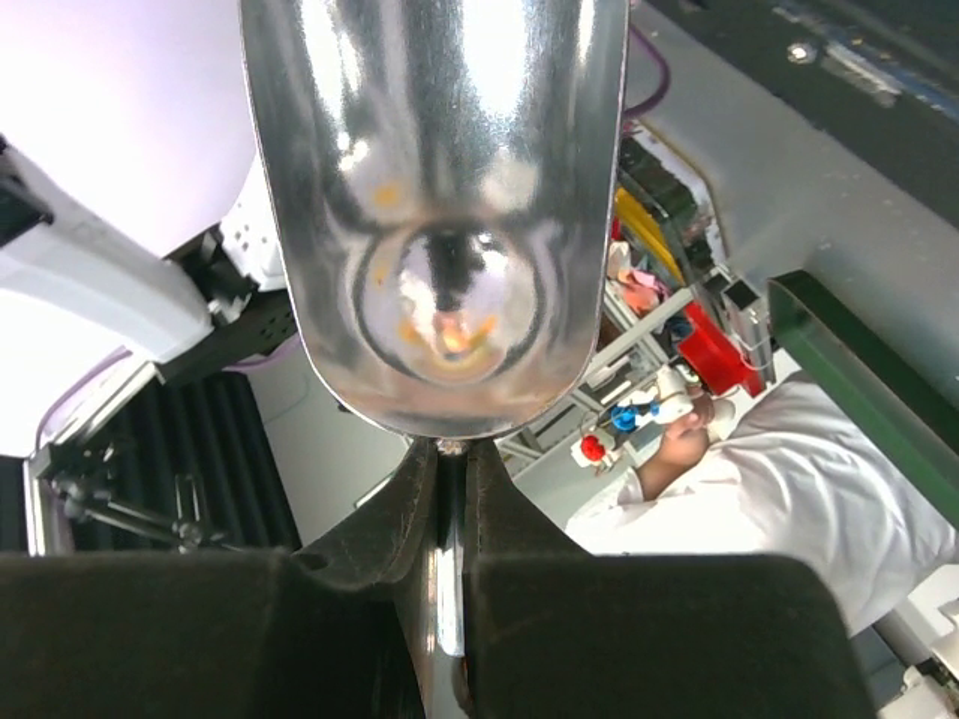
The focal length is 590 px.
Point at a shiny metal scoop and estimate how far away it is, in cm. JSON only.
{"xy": [438, 134], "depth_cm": 10.2}
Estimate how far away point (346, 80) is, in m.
0.10
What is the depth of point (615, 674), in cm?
3.0
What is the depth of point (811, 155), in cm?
31.2
